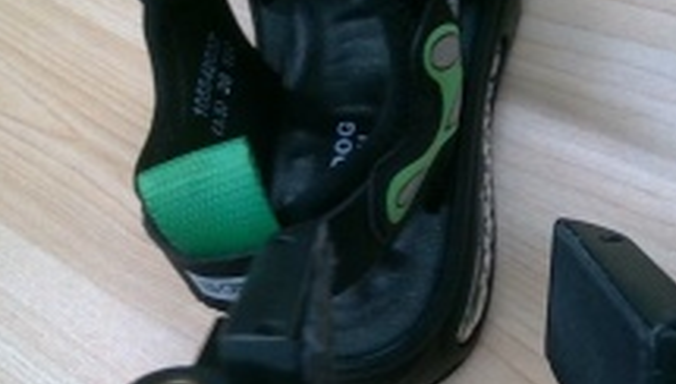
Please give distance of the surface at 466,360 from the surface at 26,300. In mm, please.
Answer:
146 mm.
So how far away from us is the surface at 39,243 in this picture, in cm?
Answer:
23.6 cm.
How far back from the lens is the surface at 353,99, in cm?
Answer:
18.7 cm.
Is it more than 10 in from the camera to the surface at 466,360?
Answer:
No.
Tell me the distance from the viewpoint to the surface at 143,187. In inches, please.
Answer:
4.5 in.
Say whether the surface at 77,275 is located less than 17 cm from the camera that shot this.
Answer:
No.
